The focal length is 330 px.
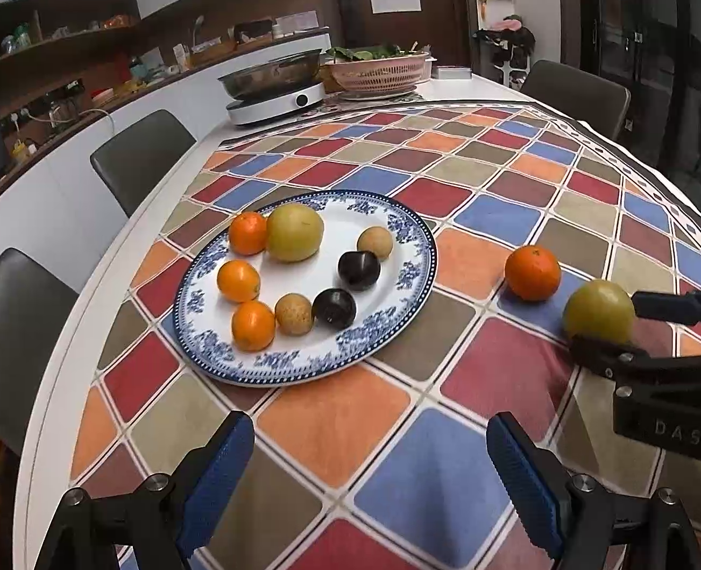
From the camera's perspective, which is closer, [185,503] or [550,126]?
[185,503]

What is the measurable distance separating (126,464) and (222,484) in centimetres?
15.8

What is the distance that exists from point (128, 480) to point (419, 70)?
85.0cm

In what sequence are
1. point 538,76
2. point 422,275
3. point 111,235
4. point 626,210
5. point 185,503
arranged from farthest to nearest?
point 111,235 > point 538,76 > point 626,210 > point 422,275 > point 185,503

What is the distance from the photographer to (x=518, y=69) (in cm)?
155.4

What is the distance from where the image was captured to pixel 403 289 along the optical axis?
0.219 m

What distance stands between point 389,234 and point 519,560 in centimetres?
22.9

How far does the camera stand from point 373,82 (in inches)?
25.13

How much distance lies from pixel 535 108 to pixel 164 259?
0.755 m

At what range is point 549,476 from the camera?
0.214 ft

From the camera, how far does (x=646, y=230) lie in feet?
0.804

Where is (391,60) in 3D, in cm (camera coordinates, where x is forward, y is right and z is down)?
(58.1, 7.8, -48.2)

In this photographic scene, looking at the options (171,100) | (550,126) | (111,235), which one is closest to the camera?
(550,126)

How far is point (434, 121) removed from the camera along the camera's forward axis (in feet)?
1.676

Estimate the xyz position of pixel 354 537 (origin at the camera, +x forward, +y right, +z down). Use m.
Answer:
(0.123, 0.000, 0.118)

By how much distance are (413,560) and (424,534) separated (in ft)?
0.047

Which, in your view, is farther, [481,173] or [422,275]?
[481,173]

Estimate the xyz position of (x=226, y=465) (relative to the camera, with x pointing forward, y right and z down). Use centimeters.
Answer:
(8.5, -3.9, 5.4)

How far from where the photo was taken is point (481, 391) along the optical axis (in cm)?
16.7

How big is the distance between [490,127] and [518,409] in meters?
0.481

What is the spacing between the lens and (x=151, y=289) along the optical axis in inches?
11.89

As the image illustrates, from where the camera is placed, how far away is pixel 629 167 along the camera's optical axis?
354 mm
